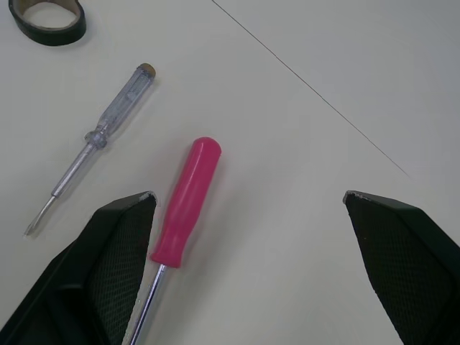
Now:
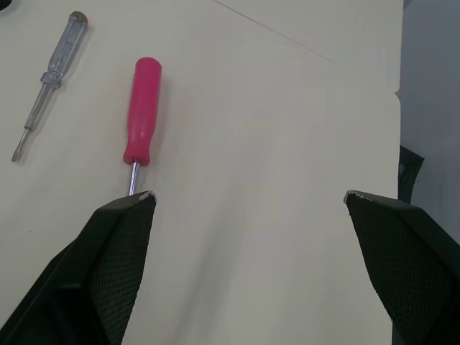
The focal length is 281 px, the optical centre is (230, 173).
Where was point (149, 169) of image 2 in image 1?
[176, 272]
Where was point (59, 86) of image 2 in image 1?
[103, 147]
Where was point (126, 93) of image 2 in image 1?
[173, 171]
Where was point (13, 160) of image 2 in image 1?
[27, 234]
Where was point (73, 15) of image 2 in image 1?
[141, 68]
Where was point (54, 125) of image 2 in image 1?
[85, 196]
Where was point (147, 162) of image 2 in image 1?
[177, 267]
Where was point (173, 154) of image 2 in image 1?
[207, 259]
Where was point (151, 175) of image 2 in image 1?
[175, 282]
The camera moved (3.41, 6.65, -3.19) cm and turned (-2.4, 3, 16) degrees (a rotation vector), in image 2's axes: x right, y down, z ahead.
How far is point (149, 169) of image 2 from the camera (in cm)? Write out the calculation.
Same point in image 1: (176, 272)
Lens distortion: small
Without the rotation = (176, 272) rotated by (2.4, -3, -16) degrees = (189, 273)
Parallax in y = 273 - 169 = 104 px
Pixels from centre = 273 - 173 = 100 px
Depth = (focal length * move down - pixels from centre * move ahead) / parallax = (281 * 6.65 - 100 * (-3.19)) / 104 = (1868.65 - (-319)) / 104 = 2187.65 / 104 = 21.0 cm
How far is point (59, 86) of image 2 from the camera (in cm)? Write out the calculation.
Same point in image 1: (103, 147)
Lens distortion: small
Without the rotation = (103, 147) rotated by (2.4, -3, -16) degrees = (81, 174)
Parallax in y = 174 - 86 = 88 px
Pixels from centre = 174 - 173 = 1 px
Depth = (focal length * move down - pixels from centre * move ahead) / parallax = (281 * 6.65 - 1 * (-3.19)) / 88 = (1868.65 - (-3.19)) / 88 = 1871.84 / 88 = 21.3 cm
